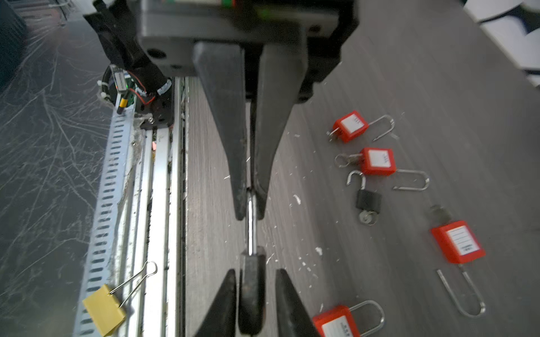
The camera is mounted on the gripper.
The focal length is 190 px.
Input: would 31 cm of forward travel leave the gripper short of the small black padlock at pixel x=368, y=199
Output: no
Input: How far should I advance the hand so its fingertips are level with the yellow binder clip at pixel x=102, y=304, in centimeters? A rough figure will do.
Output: ~8 cm
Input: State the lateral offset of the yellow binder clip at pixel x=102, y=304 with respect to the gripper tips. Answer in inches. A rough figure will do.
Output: left by 8 in
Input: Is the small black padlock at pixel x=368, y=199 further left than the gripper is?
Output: no
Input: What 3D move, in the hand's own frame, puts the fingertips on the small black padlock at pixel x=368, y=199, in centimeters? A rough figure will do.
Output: right by 17 cm, down by 8 cm, forward by 18 cm
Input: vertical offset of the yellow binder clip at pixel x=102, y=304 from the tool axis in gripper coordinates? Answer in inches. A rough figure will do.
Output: down by 6 in
